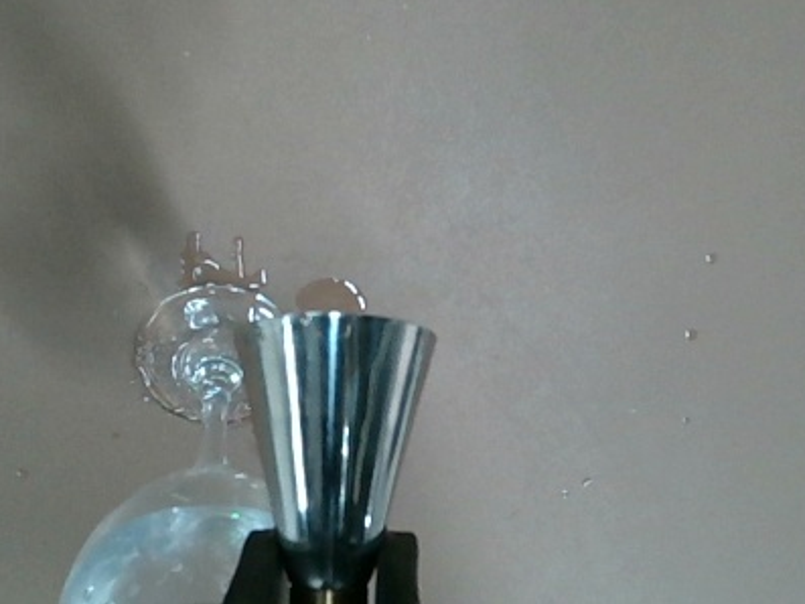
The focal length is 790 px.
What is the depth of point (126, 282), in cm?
31.9
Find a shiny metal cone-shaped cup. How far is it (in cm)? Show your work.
Location: (335, 380)
Opposite edges: (282, 544), (343, 315)
Span in the image = √((343 − 282)² + (544 − 315)²) = 237 px
Actual span ≈ 4.4 cm
Distance = focal length × actual span / span in the image = 790 × 4.4 / 237 = 14.7 cm
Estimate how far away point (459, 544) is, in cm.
41.7
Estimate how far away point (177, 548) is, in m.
0.215
